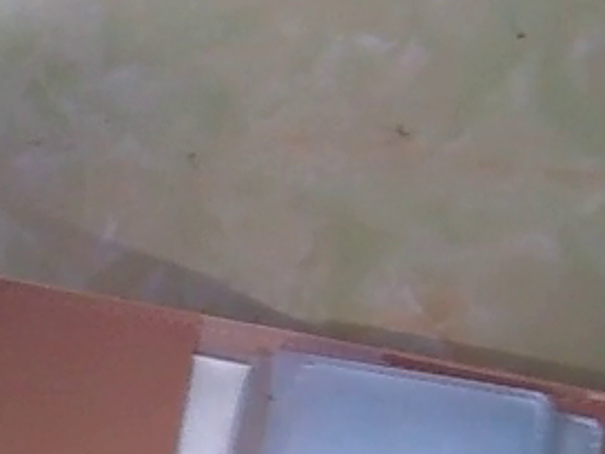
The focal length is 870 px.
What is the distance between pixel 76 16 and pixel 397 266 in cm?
11.4

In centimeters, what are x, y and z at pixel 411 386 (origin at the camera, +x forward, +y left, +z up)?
(16.5, -2.1, -3.1)

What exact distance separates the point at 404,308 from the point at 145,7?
104 millimetres

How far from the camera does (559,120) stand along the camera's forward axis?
170 millimetres

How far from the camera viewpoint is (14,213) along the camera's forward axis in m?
0.234

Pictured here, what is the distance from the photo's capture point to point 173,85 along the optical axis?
0.710 feet

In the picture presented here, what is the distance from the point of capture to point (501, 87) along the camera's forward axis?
6.96 inches

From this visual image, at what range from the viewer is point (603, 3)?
170 millimetres

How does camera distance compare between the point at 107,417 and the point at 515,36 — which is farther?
the point at 107,417

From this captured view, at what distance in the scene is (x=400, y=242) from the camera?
0.181 m

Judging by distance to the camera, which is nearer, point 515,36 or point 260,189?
point 515,36

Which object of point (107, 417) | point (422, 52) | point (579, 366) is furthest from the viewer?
point (107, 417)

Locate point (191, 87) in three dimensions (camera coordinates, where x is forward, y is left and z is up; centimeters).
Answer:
(21.4, 2.6, 3.3)

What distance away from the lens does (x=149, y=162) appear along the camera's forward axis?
0.709 ft

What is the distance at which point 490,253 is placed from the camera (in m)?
0.172

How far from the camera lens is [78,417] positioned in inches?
8.38

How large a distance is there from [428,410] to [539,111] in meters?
0.063

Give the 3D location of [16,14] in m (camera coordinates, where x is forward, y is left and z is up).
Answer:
(0.246, 0.077, 0.056)

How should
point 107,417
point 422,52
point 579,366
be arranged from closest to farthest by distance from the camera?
point 579,366, point 422,52, point 107,417

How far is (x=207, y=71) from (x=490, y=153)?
74 millimetres

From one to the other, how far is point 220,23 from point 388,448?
109 mm

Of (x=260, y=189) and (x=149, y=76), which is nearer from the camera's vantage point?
(x=260, y=189)

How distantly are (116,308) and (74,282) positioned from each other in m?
0.016
